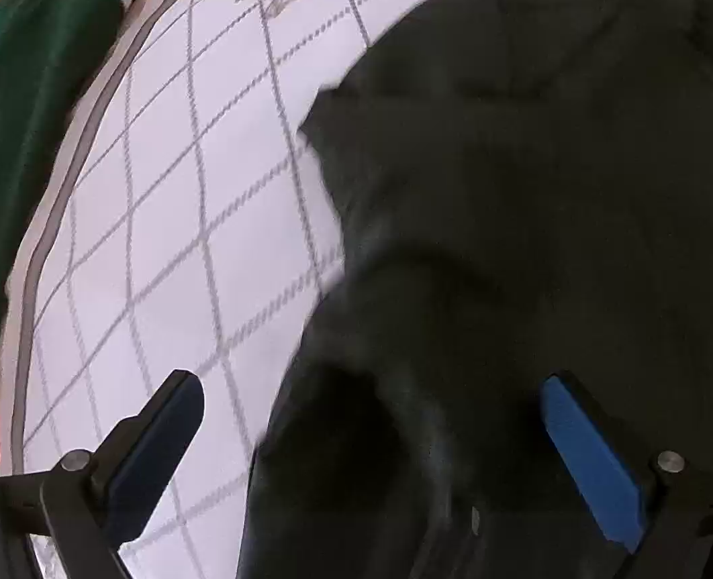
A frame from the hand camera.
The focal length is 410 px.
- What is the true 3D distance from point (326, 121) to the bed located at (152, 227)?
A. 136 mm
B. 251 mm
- A
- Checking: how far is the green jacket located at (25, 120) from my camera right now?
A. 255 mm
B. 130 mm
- A
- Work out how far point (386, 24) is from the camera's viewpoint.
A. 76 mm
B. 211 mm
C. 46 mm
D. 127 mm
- B
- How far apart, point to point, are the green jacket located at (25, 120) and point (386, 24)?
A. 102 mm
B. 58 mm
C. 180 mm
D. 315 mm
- D
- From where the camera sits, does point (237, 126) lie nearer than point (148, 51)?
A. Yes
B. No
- A
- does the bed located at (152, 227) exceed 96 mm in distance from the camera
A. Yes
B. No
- A
